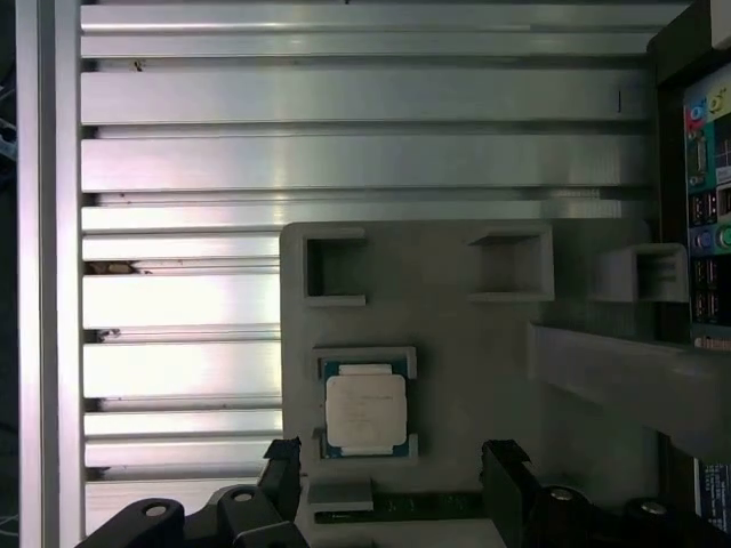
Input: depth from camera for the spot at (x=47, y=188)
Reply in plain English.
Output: The depth of the spot at (x=47, y=188) is 26.0 cm.
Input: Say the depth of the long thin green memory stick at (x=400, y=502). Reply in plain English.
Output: The camera sees the long thin green memory stick at (x=400, y=502) at a depth of 24.8 cm.
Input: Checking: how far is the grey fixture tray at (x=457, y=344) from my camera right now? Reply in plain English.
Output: The range from the camera to the grey fixture tray at (x=457, y=344) is 25.8 cm.
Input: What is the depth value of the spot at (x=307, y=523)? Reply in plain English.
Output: The range from the camera to the spot at (x=307, y=523) is 25.1 cm.
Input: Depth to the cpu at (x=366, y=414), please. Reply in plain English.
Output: From the lens, the cpu at (x=366, y=414) is about 24.1 cm away.
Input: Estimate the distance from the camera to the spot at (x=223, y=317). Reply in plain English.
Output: By my estimate, the spot at (x=223, y=317) is 26.2 cm from the camera.
